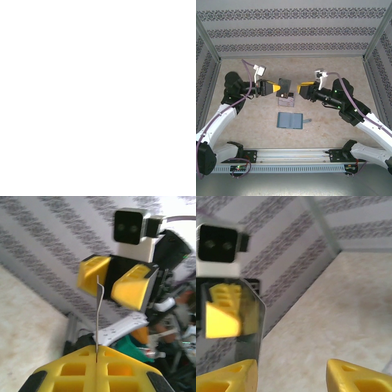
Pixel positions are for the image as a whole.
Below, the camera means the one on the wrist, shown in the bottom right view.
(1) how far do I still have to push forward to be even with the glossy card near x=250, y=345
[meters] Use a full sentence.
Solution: Along the gripper's pointing direction, the glossy card near x=250, y=345 lies ahead of the fingertips by 0.048 meters.
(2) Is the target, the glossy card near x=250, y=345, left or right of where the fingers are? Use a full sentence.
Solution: Relative to the gripper, the glossy card near x=250, y=345 is on the left.
